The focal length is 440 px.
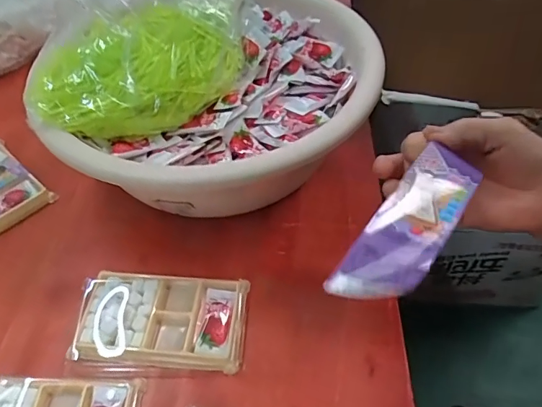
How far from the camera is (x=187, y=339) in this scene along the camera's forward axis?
355 millimetres

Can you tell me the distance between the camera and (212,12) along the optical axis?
1.430 ft

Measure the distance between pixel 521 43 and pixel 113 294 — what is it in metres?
1.101

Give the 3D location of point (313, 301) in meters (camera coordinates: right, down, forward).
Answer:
(0.037, 0.086, 0.385)

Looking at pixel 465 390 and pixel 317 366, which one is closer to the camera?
pixel 317 366

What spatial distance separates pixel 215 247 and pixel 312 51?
227 millimetres

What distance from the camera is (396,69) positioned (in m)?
1.199

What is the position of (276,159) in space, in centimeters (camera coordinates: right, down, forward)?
(0.4, -3.3, 32.6)

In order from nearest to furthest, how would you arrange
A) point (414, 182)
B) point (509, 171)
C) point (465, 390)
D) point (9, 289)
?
point (414, 182) → point (509, 171) → point (9, 289) → point (465, 390)

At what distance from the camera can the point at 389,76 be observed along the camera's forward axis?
1245mm

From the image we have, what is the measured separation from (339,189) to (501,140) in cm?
19.3

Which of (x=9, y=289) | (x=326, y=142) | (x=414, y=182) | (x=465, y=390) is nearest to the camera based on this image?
(x=414, y=182)

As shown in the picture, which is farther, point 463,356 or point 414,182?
point 463,356

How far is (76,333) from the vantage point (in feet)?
1.178

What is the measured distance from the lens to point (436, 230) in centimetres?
23.2

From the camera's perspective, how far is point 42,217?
1.471 feet

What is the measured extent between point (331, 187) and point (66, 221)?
0.894 ft

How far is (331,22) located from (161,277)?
1.055ft

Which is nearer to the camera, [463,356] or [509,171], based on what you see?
[509,171]

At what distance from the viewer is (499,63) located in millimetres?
1106

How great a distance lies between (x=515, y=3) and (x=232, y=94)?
848 millimetres

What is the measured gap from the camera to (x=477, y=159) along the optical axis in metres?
0.291

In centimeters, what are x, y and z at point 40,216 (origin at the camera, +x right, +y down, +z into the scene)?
(-23.6, 1.3, 45.0)
